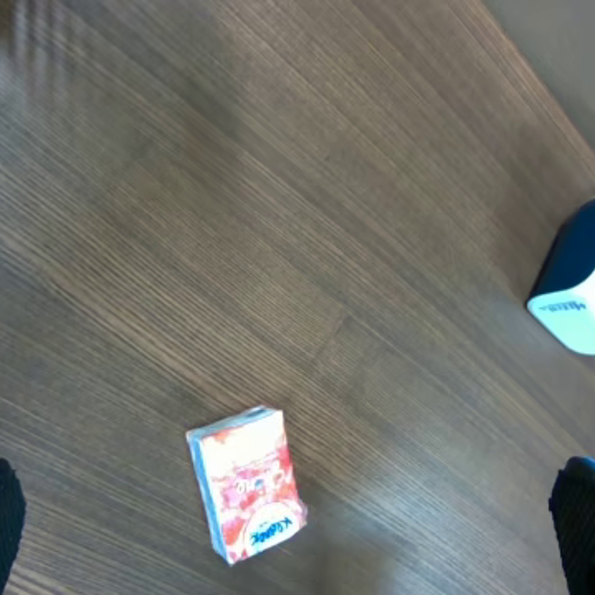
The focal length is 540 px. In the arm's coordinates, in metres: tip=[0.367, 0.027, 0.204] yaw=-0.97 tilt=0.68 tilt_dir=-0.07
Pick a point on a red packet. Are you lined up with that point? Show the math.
Red packet: at (240, 448)
Where the gripper would land, going straight down: (104, 381)
Offset right in the image ~ 0.068 m
Offset up in the image ~ -0.036 m
Image right, in the arm's axes = (cos(yaw), sin(yaw)) = (cos(-0.97), sin(-0.97)) = (0.565, -0.825)
Image up, in the arm's axes = (-sin(yaw), cos(yaw)) = (0.825, 0.565)
Move = offset right * image right + offset up * image up = 0.068 * (0.565, -0.825) + (-0.036) * (0.825, 0.565) = (0.009, -0.076) m
Target = tip + move = (0.367, 0.027) + (0.009, -0.076) = (0.376, -0.049) m
Length of the move = sqrt(0.009**2 + (-0.076)**2) = 0.077 m
Lined up (within 0.02 m)? 0.077 >= 0.02, so no
